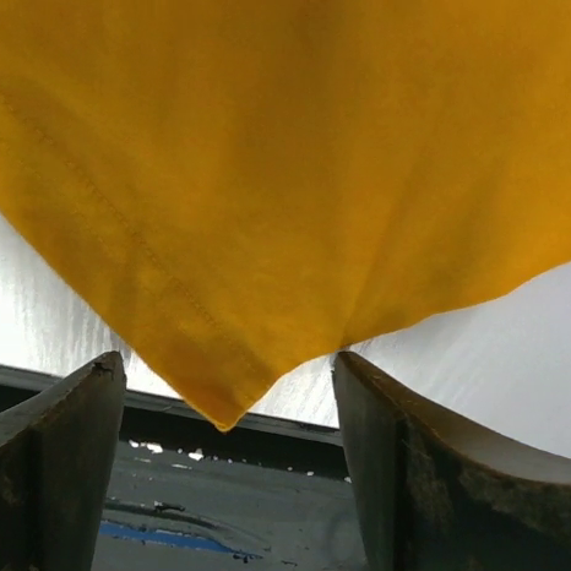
Compared with the jaws, is the cloth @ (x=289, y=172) on the left or the right? Tell me briefly.
=> Right, as far as I can tell.
